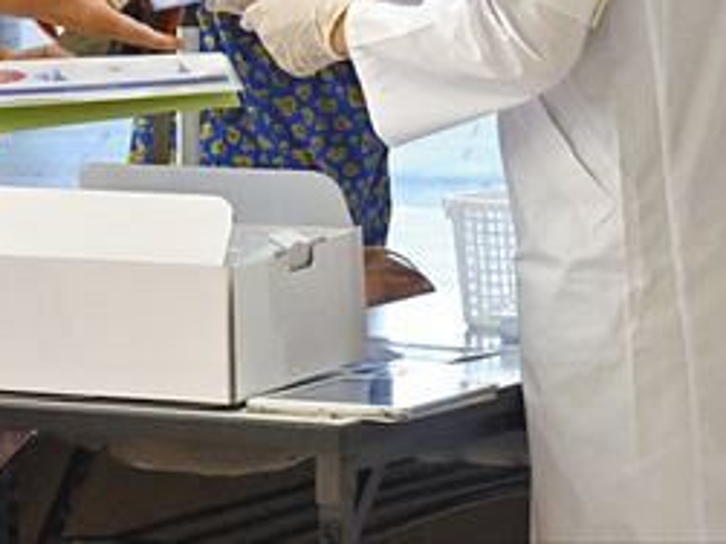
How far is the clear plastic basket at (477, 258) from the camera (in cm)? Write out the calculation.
Edges: (481, 191), (506, 342)
Real span ≈ 16.3 cm
Span in the image = √((506 - 481)² + (342 - 191)²) = 153 px
Focal length ≈ 4920 px
Depth = focal length · real span / span in the image = 4920 · 16.3 / 153 = 524.2 cm
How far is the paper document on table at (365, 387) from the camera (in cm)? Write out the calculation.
Edges: (247, 409), (517, 365)
Real span ≈ 26.2 cm
Span in the image = √((517 - 247)² + (409 - 365)²) = 274 px
Depth = focal length · real span / span in the image = 4920 · 26.2 / 274 = 470.5 cm
